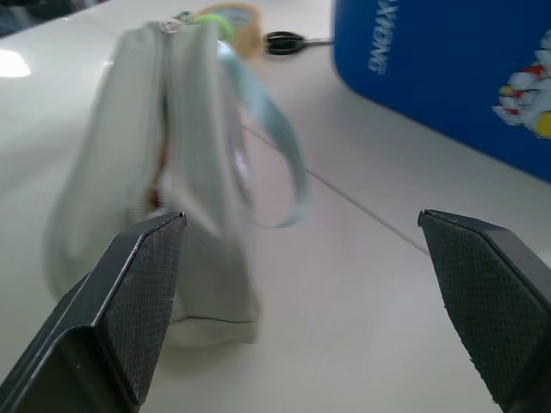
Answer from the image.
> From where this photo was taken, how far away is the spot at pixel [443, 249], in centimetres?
Close to 9.0 cm.
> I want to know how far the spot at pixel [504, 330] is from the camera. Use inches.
Around 2.6 in.
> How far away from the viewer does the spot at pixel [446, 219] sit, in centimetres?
The spot at pixel [446, 219] sits about 9.0 cm away.
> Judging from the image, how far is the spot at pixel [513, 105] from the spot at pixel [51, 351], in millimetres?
Roughly 373 mm.
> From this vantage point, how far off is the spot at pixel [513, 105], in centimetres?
About 30.4 cm from the camera.
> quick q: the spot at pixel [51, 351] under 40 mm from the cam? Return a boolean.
false
